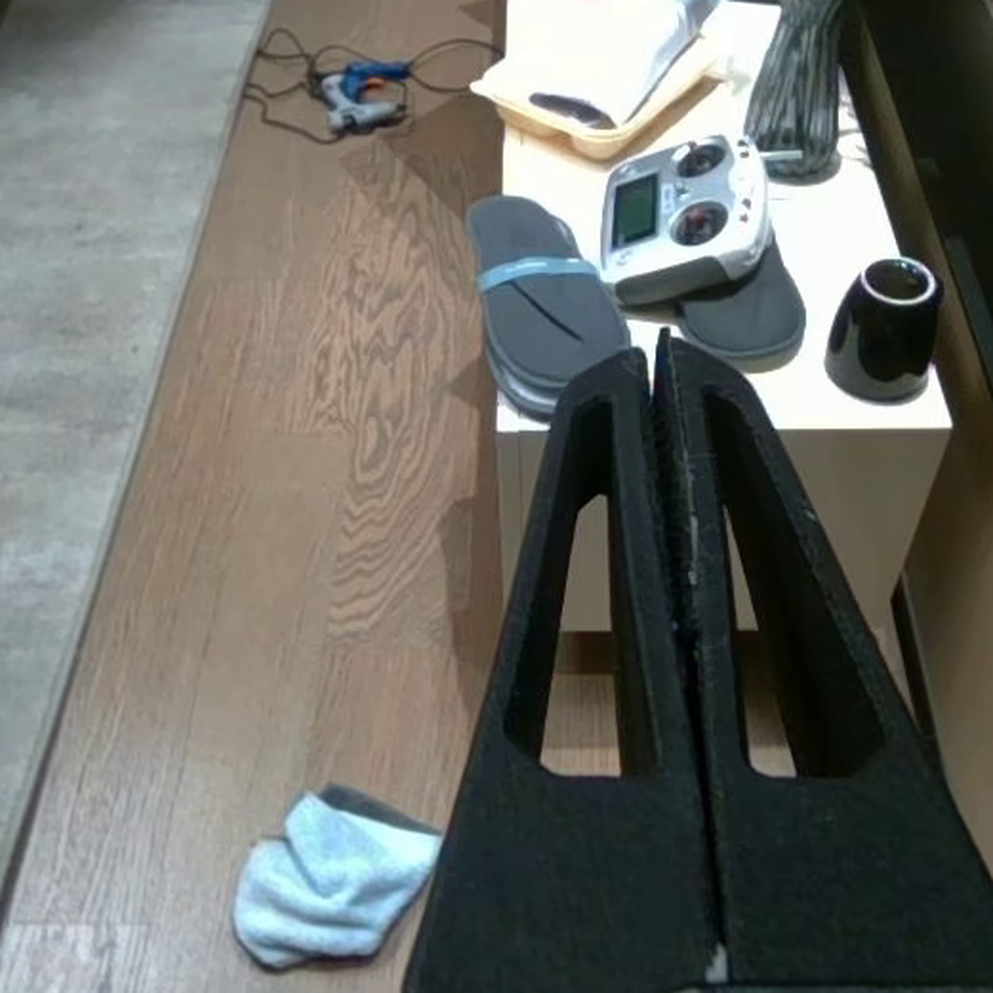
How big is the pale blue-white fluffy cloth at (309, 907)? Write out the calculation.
Actual size ≈ 17.6 cm
Edge pixels: (270, 967), (380, 802)
Size in the image = √((380 - 270)² + (967 - 802)²) = 198 px
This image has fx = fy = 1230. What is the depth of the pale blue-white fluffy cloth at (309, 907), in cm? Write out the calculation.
Distance from the camera = focal length × actual size / size in the image = 1230 × 17.6 / 198 = 109.3 cm
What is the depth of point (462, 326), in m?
1.67
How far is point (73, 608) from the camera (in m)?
1.36
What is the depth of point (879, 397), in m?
1.04
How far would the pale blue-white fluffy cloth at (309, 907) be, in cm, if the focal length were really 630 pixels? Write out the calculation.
Distance from the camera = focal length × actual size / size in the image = 630 × 17.6 / 198 = 56.0 cm
